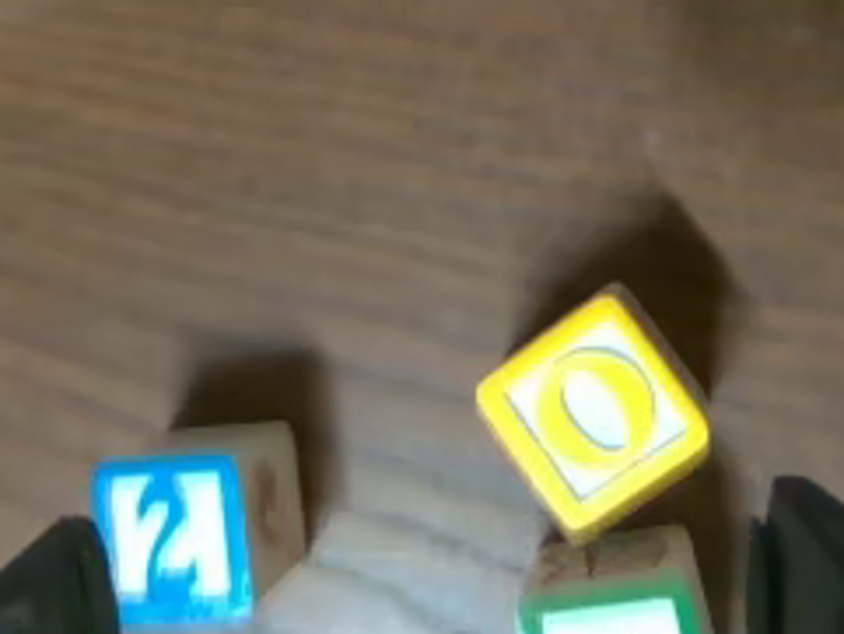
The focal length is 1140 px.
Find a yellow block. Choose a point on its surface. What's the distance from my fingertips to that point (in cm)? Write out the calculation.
Where the fingertips would meet: at (400, 601), depth ≈ 9.5 cm
Yellow block: at (597, 418), depth ≈ 19.0 cm
Forward = object depth - fingertip depth = 19.0 - 9.5 = 9.5 cm
Right of the fingertips ≈ 3.3 cm
Down from the fingertips ≈ 0.4 cm
Distance = sqrt(forward^2 + right^2 + down^2) = sqrt(9.5^2 + 3.3^2 + 0.4^2) = 10.1 cm
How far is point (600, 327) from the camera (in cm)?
19.0
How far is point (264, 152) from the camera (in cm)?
23.7
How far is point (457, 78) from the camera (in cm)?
22.8
